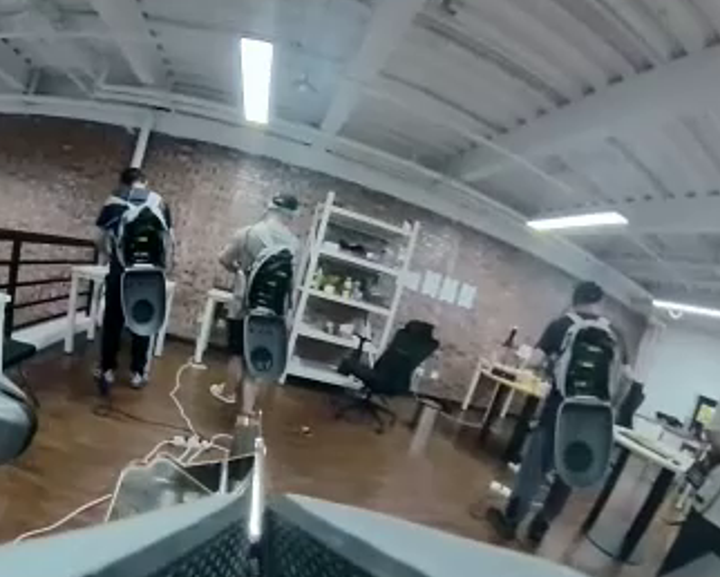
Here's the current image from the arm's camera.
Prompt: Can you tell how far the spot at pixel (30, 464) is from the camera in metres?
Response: The camera is separated from the spot at pixel (30, 464) by 0.92m.

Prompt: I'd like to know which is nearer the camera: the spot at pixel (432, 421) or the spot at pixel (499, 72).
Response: Looking at the spot at pixel (432, 421) and the spot at pixel (499, 72), the camera sits closer to the spot at pixel (499, 72).

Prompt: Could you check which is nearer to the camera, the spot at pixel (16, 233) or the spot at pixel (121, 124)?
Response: Checking the spot at pixel (16, 233) against the spot at pixel (121, 124), the one with less depth is the spot at pixel (16, 233).

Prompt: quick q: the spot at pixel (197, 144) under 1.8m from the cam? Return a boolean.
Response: False

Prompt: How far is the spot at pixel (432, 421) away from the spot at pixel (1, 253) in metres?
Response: Straight-line distance, the spot at pixel (432, 421) to the spot at pixel (1, 253): 5.46m.

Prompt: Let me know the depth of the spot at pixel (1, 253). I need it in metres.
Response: From the lens, the spot at pixel (1, 253) is about 2.73m away.

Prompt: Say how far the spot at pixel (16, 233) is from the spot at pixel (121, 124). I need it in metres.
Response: A string stretched from the spot at pixel (16, 233) to the spot at pixel (121, 124) would measure 2.16m.

